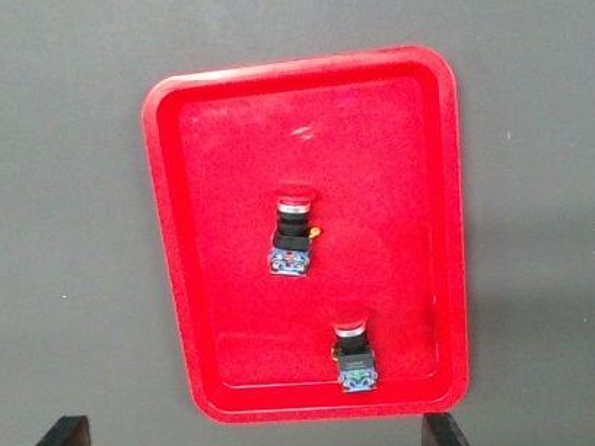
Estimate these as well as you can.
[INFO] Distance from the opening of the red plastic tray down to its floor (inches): 0.8
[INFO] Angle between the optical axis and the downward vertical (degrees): 14
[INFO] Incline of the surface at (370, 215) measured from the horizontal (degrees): 1
